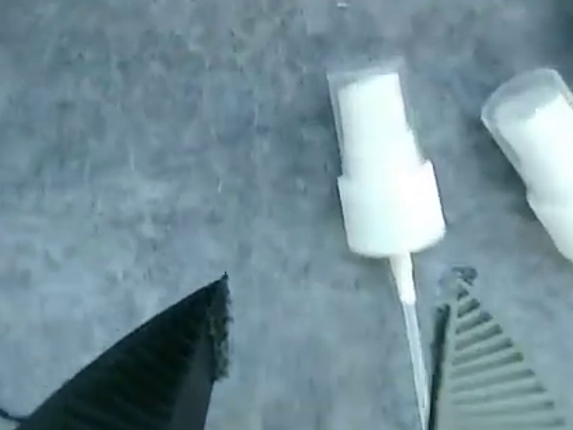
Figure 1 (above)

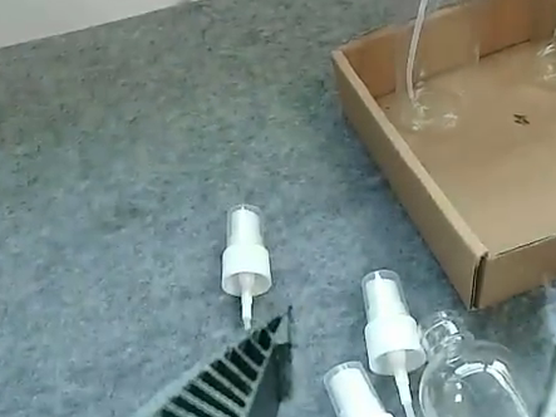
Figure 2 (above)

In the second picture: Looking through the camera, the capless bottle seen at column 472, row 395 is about 21.8 cm away.
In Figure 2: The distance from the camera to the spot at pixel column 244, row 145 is 33.6 cm.
